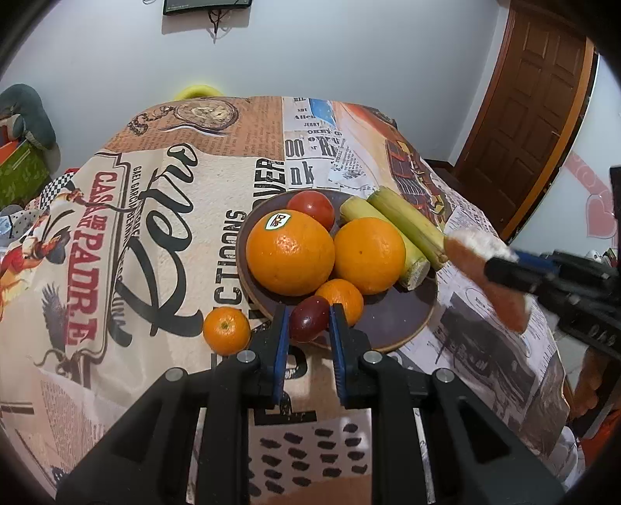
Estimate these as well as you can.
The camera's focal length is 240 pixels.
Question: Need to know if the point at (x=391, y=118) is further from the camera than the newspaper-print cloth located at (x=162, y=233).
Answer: Yes

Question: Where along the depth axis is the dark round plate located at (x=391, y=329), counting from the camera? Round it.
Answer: Around 7 inches

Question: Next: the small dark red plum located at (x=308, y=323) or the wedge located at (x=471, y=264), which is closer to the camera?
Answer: The small dark red plum

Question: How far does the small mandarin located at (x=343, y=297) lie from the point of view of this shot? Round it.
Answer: Around 6 inches

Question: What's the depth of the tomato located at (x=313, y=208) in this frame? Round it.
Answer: Around 8 inches

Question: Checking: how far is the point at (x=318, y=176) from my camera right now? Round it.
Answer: Around 13 inches

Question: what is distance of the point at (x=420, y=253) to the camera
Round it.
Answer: Around 8 inches

